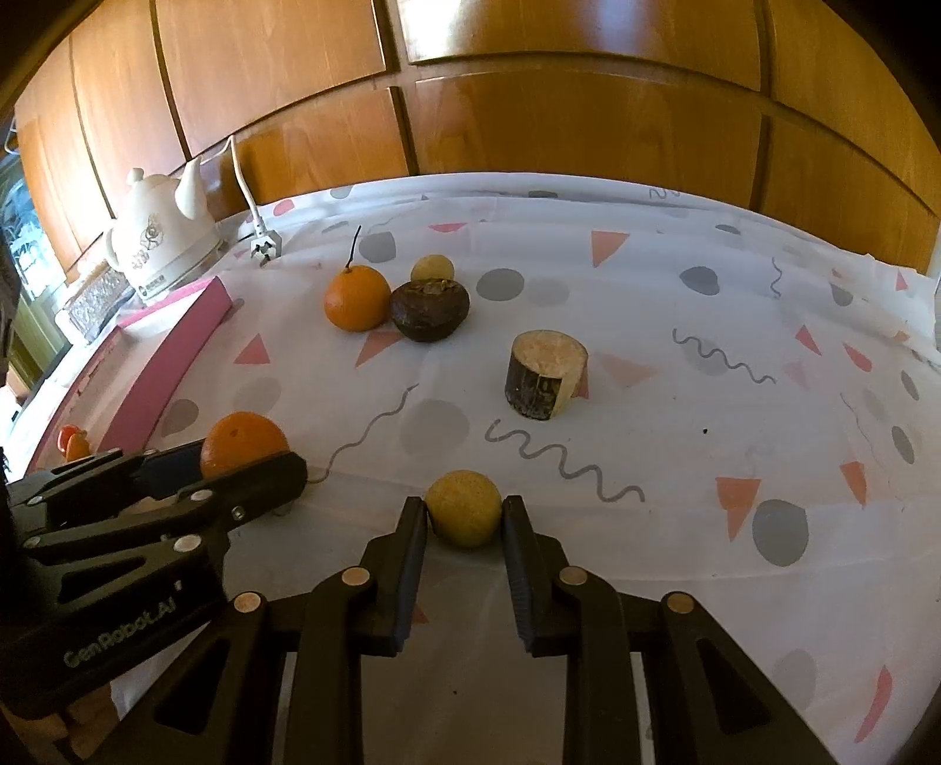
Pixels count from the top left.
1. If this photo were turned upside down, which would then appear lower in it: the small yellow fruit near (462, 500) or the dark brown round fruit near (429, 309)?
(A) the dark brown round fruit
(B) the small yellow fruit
(A)
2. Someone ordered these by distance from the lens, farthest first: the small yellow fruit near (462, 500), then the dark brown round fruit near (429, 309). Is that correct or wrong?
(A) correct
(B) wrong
(B)
